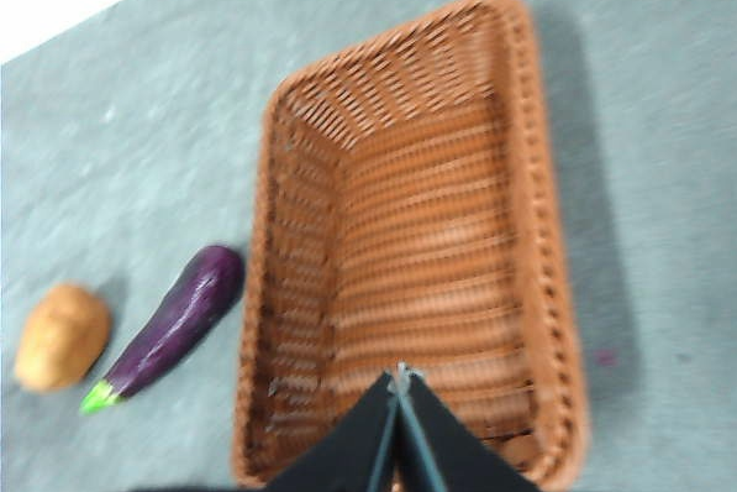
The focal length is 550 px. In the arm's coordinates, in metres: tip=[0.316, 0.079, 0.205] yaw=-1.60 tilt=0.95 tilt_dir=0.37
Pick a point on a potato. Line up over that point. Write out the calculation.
Potato: at (63, 338)
Where the gripper would land: (541, 463)
Gap right in the picture ≈ -0.382 m
Gap up in the picture ≈ 0.122 m
Picture right, in the arm's axes = (cos(yaw), sin(yaw)) = (cos(-1.60), sin(-1.60)) = (-0.029, -1.000)
Picture up, in the arm's axes = (-sin(yaw), cos(yaw)) = (1.000, -0.029)
Move = gap right × picture right + gap up × picture up = -0.382 × (-0.029, -1.000) + 0.122 × (1.000, -0.029) = (0.133, 0.378) m
New position = tip + move = (0.316, 0.079) + (0.133, 0.378) = (0.449, 0.457) m
Distance to move = √(0.133² + 0.378²) = 0.401 m
Lined up to begin with (within 0.02 m)? 0.401 ≥ 0.02, so no
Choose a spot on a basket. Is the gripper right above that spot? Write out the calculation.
Basket: at (408, 229)
Where the gripper would land: (541, 463)
Gap right in the picture ≈ -0.080 m
Gap up in the picture ≈ 0.154 m
Picture right, in the arm's axes = (cos(yaw), sin(yaw)) = (cos(-1.60), sin(-1.60)) = (-0.029, -1.000)
Picture up, in the arm's axes = (-sin(yaw), cos(yaw)) = (1.000, -0.029)
Move = gap right × picture right + gap up × picture up = -0.080 × (-0.029, -1.000) + 0.154 × (1.000, -0.029) = (0.156, 0.076) m
New position = tip + move = (0.316, 0.079) + (0.156, 0.076) = (0.472, 0.155) m
Distance to move = √(0.156² + 0.076²) = 0.174 m
Lined up (within 0.02 m)? 0.174 ≥ 0.02, so no
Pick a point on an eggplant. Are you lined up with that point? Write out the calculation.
Eggplant: at (172, 322)
Where the gripper would land: (541, 463)
Gap right in the picture ≈ -0.275 m
Gap up in the picture ≈ 0.122 m
Picture right, in the arm's axes = (cos(yaw), sin(yaw)) = (cos(-1.60), sin(-1.60)) = (-0.029, -1.000)
Picture up, in the arm's axes = (-sin(yaw), cos(yaw)) = (1.000, -0.029)
Move = gap right × picture right + gap up × picture up = -0.275 × (-0.029, -1.000) + 0.122 × (1.000, -0.029) = (0.130, 0.271) m
New position = tip + move = (0.316, 0.079) + (0.130, 0.271) = (0.446, 0.350) m
Distance to move = √(0.130² + 0.271²) = 0.301 m
Lined up (within 0.02 m)? 0.301 ≥ 0.02, so no
